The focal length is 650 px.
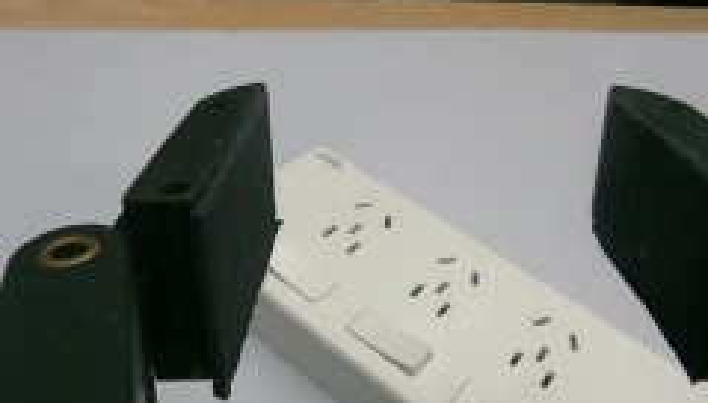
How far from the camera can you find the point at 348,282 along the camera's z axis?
25.0 centimetres

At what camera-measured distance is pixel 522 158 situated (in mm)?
385

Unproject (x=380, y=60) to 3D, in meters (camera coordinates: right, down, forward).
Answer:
(0.019, -0.101, 0.458)

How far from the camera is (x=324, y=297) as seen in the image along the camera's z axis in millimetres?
242

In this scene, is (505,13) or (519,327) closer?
(519,327)

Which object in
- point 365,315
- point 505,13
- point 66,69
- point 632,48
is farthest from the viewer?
point 505,13

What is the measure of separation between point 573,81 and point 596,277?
0.723 ft

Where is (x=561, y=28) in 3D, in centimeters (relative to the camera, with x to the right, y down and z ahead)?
(20.7, -17.3, 62.1)

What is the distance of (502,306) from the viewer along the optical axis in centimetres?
25.1

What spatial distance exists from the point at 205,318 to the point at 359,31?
0.43m

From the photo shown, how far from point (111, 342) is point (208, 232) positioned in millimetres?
20

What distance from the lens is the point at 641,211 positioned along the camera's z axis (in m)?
0.10

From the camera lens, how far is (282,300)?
239 mm

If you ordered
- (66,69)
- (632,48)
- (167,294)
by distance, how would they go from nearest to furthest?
(167,294), (66,69), (632,48)

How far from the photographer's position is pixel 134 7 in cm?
51.1

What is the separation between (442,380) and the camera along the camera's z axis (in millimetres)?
221

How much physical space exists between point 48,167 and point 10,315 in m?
0.27

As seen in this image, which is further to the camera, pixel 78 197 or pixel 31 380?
pixel 78 197

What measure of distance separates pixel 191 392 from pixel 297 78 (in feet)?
0.78

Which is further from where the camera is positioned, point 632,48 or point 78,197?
point 632,48

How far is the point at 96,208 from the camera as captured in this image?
0.30m

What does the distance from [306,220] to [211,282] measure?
19.1cm

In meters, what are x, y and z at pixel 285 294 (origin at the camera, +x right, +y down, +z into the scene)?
(-0.025, 0.034, 0.241)
